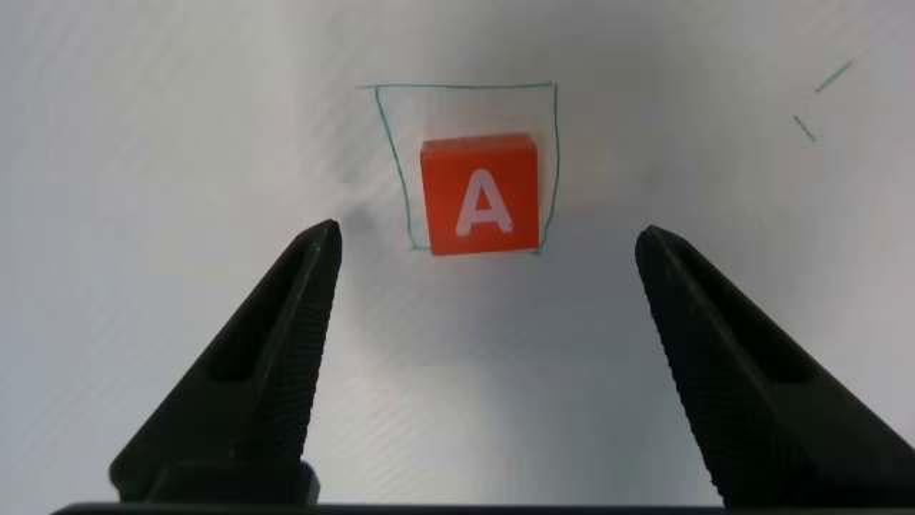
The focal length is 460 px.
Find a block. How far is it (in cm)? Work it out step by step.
Pixel: (481, 166)
Edge pixels: (477, 136), (485, 251)
Size in the image = sqrt((485 - 477)^2 + (251 - 136)^2) = 115 px
Physical size: about 3.1 cm
Depth = focal length * physical size / size in the image = 460 * 3.1 / 115 = 12.4 cm
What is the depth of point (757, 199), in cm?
13.5
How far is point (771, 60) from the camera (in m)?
0.119
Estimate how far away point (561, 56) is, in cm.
11.9
